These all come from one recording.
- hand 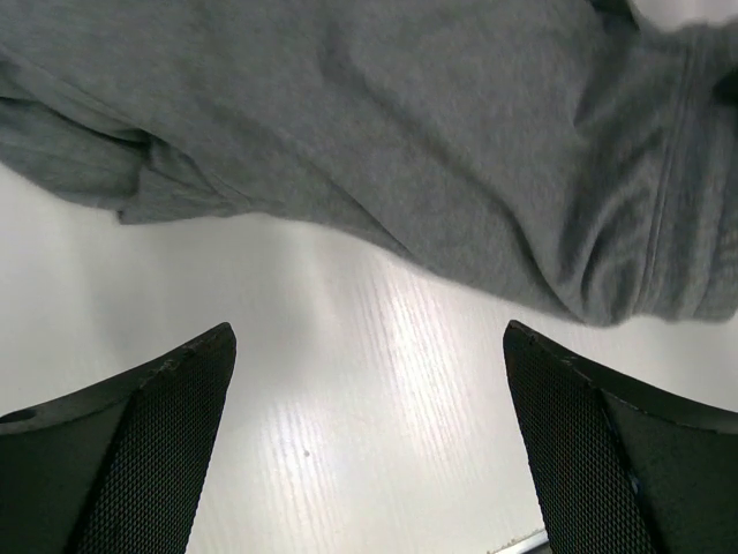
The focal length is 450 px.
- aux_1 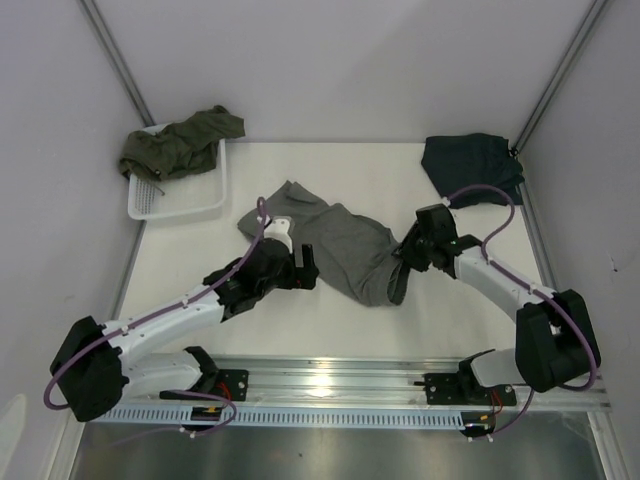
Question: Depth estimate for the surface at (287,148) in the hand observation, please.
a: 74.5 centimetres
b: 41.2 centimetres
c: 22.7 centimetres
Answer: c

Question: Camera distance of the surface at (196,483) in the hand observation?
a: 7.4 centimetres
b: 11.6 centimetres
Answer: b

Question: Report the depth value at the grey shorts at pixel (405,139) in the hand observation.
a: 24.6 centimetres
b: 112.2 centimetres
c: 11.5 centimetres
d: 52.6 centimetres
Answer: a

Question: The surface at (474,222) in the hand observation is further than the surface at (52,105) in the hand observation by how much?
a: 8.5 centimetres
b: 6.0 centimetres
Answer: b

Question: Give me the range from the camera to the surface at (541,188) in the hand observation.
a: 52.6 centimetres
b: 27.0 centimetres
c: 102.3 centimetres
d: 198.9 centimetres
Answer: b

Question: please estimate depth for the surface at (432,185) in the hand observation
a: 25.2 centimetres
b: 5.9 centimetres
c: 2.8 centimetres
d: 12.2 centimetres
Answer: a

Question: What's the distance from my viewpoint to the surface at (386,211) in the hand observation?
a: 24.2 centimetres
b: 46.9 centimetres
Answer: a

